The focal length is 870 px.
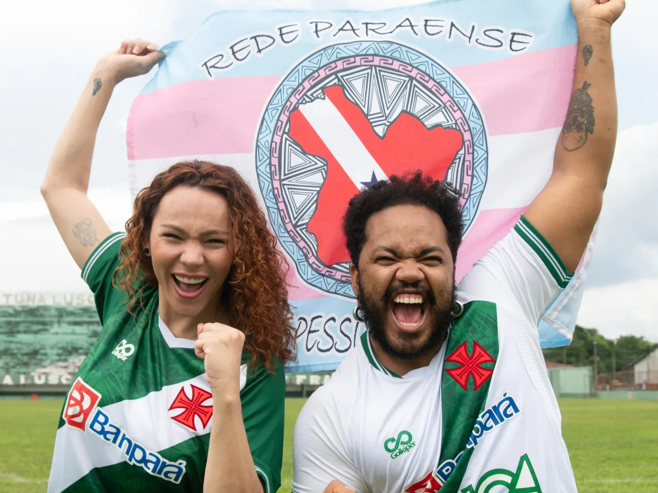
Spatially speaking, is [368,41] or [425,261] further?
[368,41]

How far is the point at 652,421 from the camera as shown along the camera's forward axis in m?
26.1

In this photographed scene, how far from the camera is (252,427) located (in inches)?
94.8

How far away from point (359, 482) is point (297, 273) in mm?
1310

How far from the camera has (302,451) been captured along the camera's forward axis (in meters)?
2.51

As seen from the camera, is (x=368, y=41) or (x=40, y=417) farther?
(x=40, y=417)

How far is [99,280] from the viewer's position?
295 cm

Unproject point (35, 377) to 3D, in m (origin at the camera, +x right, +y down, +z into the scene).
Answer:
(-22.96, 10.26, 67.39)

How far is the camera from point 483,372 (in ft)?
8.02

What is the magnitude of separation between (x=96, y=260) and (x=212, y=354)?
3.04ft

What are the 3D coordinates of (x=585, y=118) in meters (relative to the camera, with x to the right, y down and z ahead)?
(0.90, -0.45, 3.10)

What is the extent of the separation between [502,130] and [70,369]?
68.1m

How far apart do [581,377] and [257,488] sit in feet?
227

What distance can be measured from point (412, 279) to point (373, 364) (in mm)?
288

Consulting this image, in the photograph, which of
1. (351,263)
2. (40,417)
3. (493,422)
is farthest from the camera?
(40,417)

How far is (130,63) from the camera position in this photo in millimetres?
3578

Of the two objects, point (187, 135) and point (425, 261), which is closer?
point (425, 261)

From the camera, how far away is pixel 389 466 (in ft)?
7.79

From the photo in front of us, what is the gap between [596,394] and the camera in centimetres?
6525

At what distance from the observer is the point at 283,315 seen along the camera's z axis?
271 cm

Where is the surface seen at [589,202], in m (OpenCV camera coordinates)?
(0.86, -0.15, 2.92)

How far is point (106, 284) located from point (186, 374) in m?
0.60

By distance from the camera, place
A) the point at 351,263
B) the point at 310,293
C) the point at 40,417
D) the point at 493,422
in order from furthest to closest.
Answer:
the point at 40,417 > the point at 310,293 > the point at 351,263 > the point at 493,422
